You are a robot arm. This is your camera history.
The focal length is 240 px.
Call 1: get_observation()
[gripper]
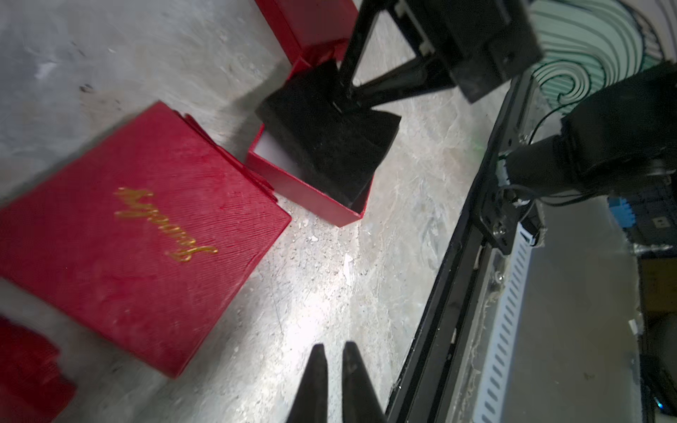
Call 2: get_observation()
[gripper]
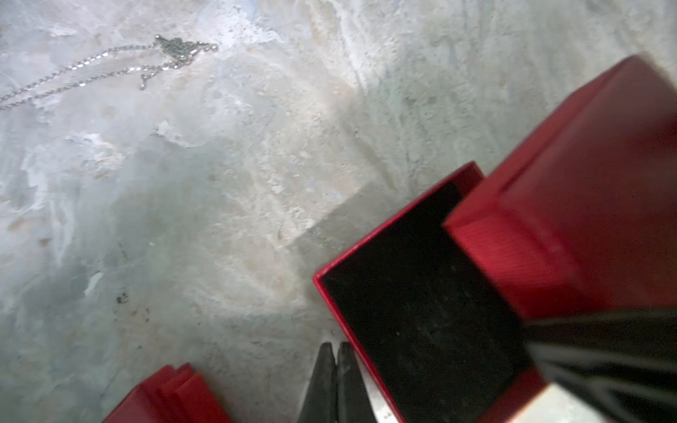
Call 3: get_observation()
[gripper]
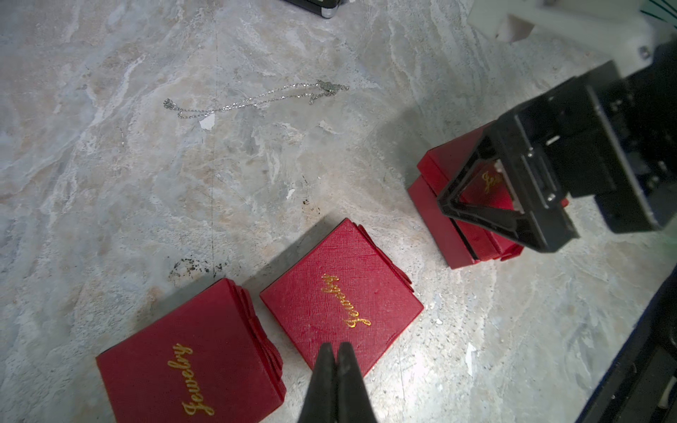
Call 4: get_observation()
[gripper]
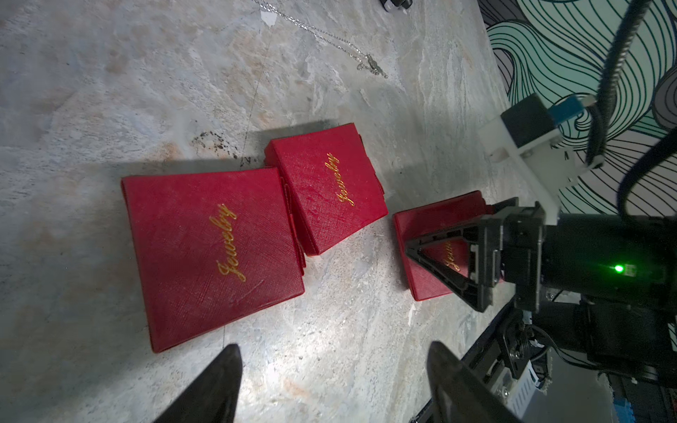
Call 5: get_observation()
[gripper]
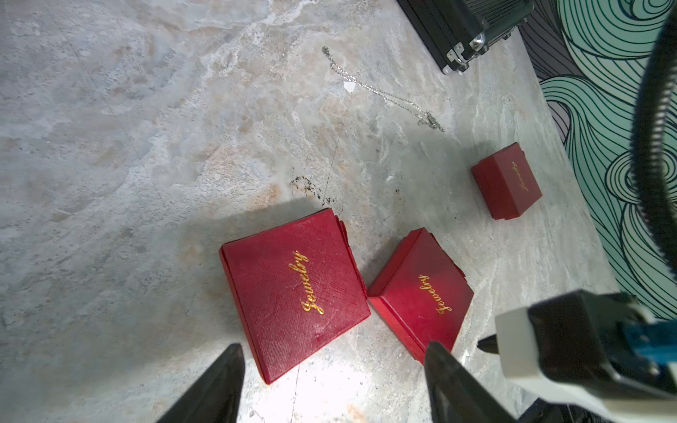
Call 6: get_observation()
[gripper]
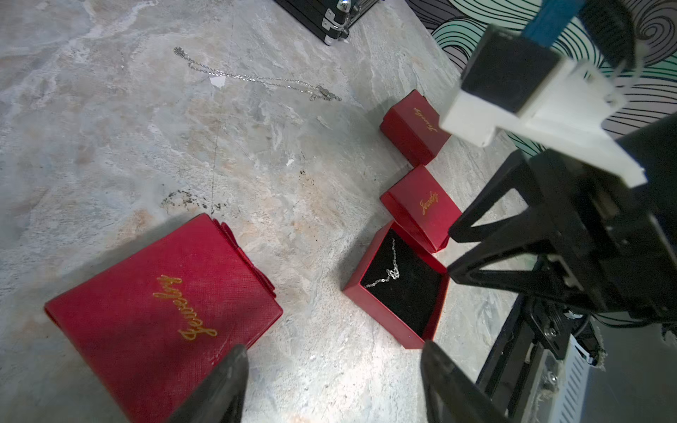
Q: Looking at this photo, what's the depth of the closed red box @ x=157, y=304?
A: 13.3cm from the camera.
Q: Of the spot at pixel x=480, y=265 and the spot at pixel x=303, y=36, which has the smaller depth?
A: The spot at pixel x=480, y=265 is the nearer one.
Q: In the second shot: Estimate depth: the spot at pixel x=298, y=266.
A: Its depth is about 12.4cm.
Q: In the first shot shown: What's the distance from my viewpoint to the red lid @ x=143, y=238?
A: The red lid @ x=143, y=238 sits about 10.0cm away.
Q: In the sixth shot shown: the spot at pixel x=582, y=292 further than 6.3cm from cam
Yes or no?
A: Yes
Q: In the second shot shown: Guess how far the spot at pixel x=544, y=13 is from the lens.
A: That's 15.5cm.
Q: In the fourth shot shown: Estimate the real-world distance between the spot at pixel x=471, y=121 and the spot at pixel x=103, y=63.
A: 47.4cm
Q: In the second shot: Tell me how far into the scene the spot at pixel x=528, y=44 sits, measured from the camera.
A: Depth: 15.1cm.
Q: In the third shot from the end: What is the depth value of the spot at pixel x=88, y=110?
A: It's 14.5cm away.
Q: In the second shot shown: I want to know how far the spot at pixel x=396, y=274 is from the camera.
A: About 11.6cm.
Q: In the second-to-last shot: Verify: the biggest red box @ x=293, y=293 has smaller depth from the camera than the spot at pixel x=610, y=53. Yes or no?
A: Yes
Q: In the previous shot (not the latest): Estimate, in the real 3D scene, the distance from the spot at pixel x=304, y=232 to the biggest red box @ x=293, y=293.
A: Somewhere around 4.0cm.
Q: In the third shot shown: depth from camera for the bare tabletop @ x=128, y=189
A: 21.5cm from the camera.
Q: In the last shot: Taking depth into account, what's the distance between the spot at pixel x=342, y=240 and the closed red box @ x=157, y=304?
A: About 15.4cm.
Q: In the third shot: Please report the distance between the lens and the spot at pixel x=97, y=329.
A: It's about 18.0cm away.
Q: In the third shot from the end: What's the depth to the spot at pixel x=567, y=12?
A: 48.6cm.
